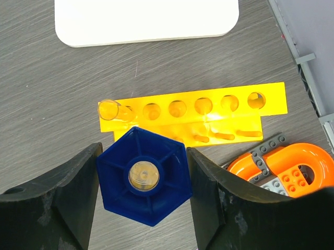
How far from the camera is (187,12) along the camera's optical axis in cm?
37.0

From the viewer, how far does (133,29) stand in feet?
1.194

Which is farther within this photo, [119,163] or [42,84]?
[42,84]

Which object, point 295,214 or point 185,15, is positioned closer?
point 295,214

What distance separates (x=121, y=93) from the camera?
1.218 ft

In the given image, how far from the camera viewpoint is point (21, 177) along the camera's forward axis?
36.4 cm

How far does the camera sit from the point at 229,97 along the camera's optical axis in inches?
11.18

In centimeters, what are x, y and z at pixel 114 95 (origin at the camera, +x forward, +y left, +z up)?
(37.1, 8.8, 4.9)

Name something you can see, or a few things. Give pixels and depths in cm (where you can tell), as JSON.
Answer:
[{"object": "clear tube", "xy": [109, 109]}, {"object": "yellow holed rack", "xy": [217, 104], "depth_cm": 28.1}, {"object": "white lid", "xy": [145, 21], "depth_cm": 36.6}, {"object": "blue-capped tube", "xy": [145, 177], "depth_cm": 13.0}]

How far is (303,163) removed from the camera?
344 mm

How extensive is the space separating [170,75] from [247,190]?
1.028 feet

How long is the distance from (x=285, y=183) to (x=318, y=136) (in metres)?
0.099

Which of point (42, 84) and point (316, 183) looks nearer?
point (316, 183)

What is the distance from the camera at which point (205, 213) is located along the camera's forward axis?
0.099 meters

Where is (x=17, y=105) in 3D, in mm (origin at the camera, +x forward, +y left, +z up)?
(368, 259, 35)

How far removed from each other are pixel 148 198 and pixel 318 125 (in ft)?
1.150

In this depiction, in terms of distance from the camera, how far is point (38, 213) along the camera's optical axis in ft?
0.192

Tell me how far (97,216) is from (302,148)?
33.3 centimetres
